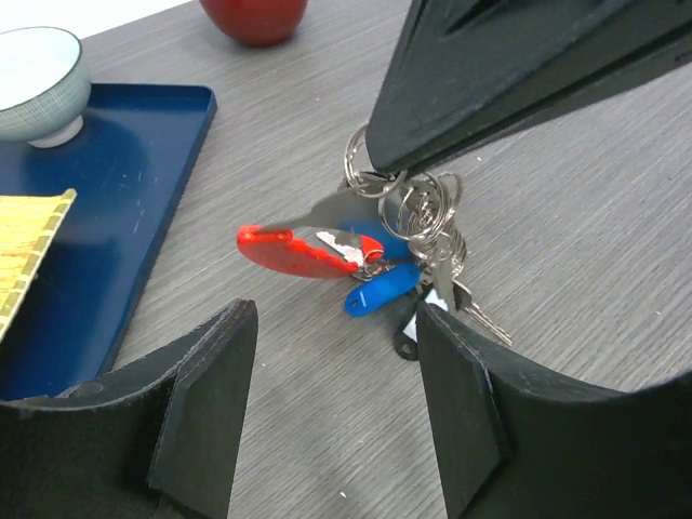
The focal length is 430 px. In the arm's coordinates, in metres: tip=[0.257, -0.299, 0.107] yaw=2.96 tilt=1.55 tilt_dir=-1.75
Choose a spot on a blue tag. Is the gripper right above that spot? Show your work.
Blue tag: at (390, 285)
Where the gripper would land: (348, 405)
Gap right in the picture ≈ 0.025 m
Gap up in the picture ≈ 0.052 m
Picture right, in the arm's axes = (cos(yaw), sin(yaw)) = (cos(2.96), sin(2.96)) = (-0.984, 0.181)
Picture up, in the arm's axes = (-sin(yaw), cos(yaw)) = (-0.181, -0.984)
Move = gap right × picture right + gap up × picture up = 0.025 × (-0.984, 0.181) + 0.052 × (-0.181, -0.984) = (-0.034, -0.047) m
New position = tip + move = (0.257, -0.299) + (-0.034, -0.047) = (0.223, -0.346) m
Length of the move = √((-0.034)² + (-0.047)²) = 0.058 m
Lined up (within 0.02 m)? 0.058 ≥ 0.02, so no
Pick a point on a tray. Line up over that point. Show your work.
Tray: at (128, 164)
Where the gripper would land: (348, 405)
Gap right in the picture ≈ -0.172 m
Gap up in the picture ≈ 0.189 m
Picture right, in the arm's axes = (cos(yaw), sin(yaw)) = (cos(2.96), sin(2.96)) = (-0.984, 0.181)
Picture up, in the arm's axes = (-sin(yaw), cos(yaw)) = (-0.181, -0.984)
Move = gap right × picture right + gap up × picture up = -0.172 × (-0.984, 0.181) + 0.189 × (-0.181, -0.984) = (0.135, -0.217) m
New position = tip + move = (0.257, -0.299) + (0.135, -0.217) = (0.392, -0.516) m
Length of the move = √(0.135² + (-0.217)²) = 0.256 m
Already lined up (within 0.02 m)? 0.256 ≥ 0.02, so no
